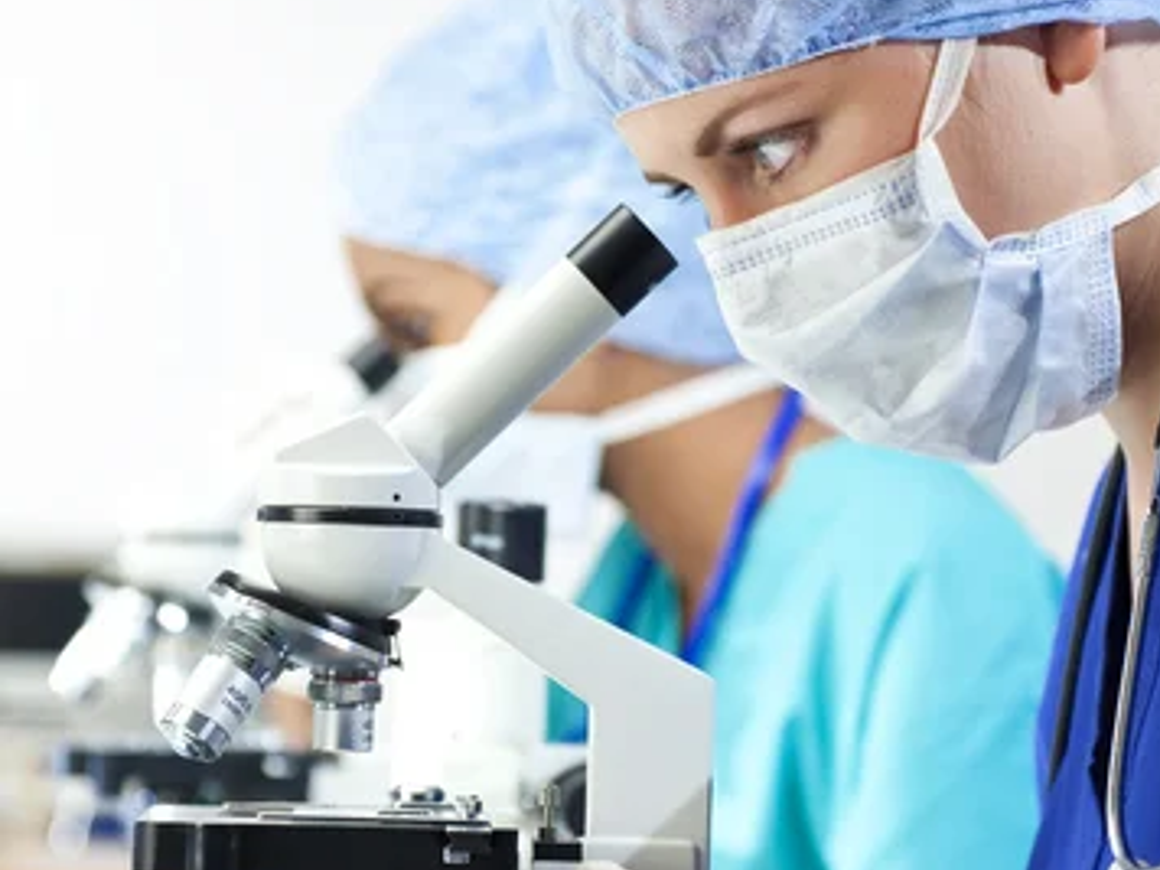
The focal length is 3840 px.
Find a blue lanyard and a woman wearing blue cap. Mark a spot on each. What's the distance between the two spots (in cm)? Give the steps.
Blue lanyard: pixel (728, 542), depth ≈ 214.9 cm
Woman wearing blue cap: pixel (744, 545), depth ≈ 213.6 cm
Offset across the image ≈ 0.9 cm
Depth offset = 214.9 - 213.6 = 1.3 cm
Distance = √(offset across the image² + depth offset²) = √(0.9² + 1.3²) = 1.6 cm
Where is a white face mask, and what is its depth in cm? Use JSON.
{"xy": [940, 294], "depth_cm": 140.6}
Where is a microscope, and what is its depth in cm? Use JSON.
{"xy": [428, 865], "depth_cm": 124.1}
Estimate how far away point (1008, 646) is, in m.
1.962
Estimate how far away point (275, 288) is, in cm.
291.3
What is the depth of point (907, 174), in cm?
137.9
